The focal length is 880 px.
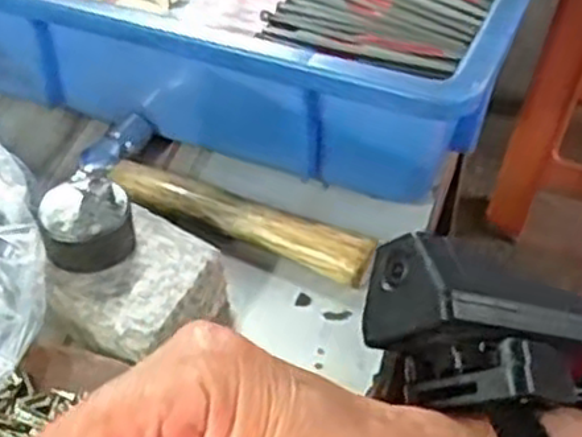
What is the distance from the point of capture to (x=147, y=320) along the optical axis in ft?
1.085

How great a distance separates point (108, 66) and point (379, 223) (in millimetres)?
155

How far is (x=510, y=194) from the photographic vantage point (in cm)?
136.2

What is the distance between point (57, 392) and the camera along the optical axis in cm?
32.4

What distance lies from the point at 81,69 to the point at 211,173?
8.6 centimetres

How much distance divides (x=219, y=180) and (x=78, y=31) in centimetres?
10.2

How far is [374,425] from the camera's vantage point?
214 millimetres

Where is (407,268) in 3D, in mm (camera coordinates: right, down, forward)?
(32, 14, 251)

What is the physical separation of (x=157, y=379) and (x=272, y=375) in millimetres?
28

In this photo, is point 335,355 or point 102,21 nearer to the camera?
point 335,355

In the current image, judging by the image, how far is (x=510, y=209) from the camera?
1.362 m

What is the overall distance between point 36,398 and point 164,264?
0.074 meters

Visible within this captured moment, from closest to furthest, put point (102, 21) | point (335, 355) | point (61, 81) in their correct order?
point (335, 355) < point (102, 21) < point (61, 81)

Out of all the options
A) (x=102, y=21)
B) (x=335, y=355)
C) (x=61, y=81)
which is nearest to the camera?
(x=335, y=355)

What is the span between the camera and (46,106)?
0.473 meters

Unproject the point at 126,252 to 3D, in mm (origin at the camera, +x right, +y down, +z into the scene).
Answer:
(-68, 14, 357)

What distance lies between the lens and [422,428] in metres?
0.223

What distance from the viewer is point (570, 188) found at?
127.8 cm

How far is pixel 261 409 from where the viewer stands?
20.3 cm

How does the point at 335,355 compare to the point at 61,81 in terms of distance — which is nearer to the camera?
the point at 335,355

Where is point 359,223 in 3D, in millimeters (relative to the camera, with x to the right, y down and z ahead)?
(33, 3, 437)

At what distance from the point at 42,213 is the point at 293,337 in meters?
0.116

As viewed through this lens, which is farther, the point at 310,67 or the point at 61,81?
the point at 61,81
